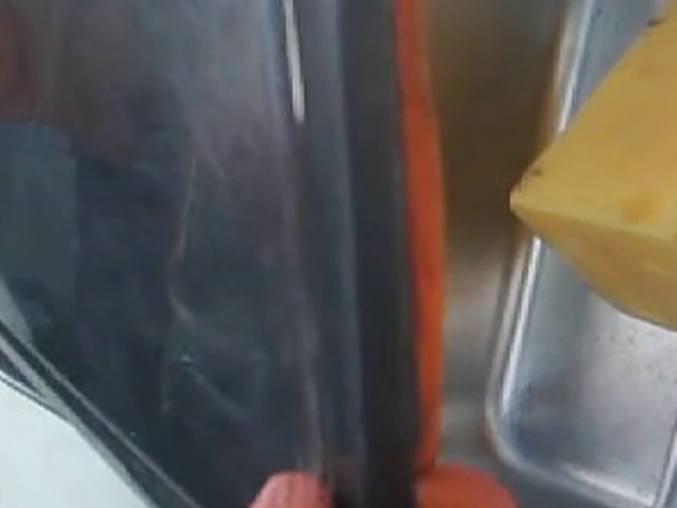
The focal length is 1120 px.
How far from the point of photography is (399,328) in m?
0.095

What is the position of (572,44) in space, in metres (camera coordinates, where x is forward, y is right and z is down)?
(0.260, 0.054, -0.049)

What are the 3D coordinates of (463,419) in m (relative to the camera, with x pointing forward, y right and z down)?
(0.258, 0.029, 0.038)

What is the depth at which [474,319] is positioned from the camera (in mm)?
257

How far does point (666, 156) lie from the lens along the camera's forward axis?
194 mm

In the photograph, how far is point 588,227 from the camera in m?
0.204

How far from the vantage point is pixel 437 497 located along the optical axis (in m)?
0.107

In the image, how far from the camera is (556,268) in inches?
10.07

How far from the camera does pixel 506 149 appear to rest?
0.838 feet

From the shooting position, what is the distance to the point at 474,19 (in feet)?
0.799

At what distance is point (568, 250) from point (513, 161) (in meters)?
0.040

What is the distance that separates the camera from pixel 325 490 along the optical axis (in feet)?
0.359

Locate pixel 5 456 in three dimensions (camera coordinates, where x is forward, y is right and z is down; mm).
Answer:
(413, -120, 73)
